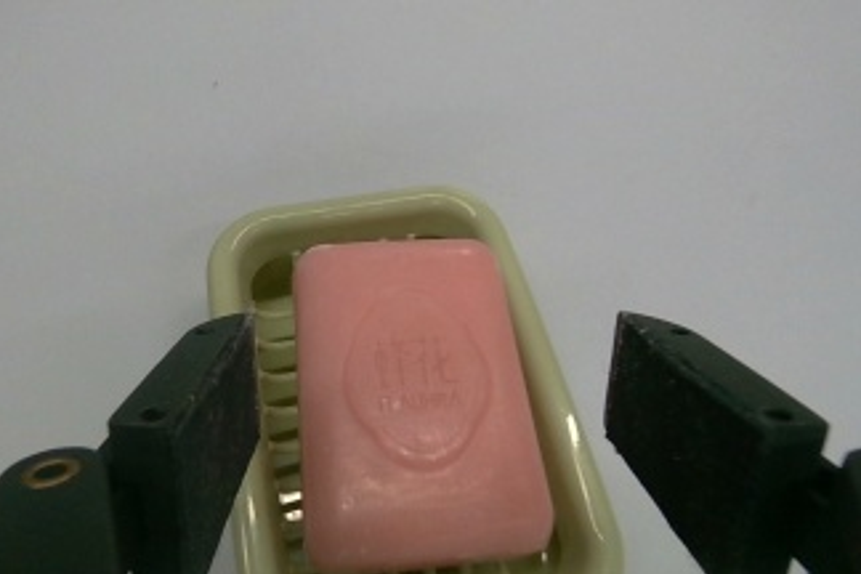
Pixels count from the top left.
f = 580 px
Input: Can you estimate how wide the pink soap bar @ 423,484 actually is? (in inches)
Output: 1.9 inches.
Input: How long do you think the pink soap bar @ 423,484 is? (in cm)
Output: 7.1 centimeters.
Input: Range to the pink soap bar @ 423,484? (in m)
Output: 0.117 meters.
